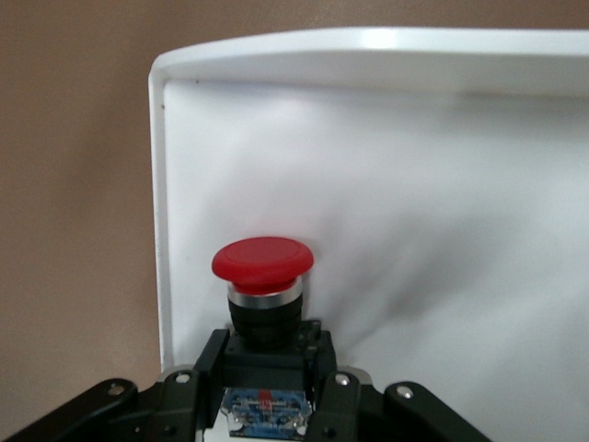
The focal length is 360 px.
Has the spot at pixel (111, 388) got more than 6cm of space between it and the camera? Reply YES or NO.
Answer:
YES
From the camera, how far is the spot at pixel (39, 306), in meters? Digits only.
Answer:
0.359
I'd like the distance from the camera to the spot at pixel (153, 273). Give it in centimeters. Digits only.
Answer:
33.3
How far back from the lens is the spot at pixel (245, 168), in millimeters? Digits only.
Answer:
149
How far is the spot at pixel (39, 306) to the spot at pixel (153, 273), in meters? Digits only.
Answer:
0.136
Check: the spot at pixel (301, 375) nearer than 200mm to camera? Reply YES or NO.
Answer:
YES
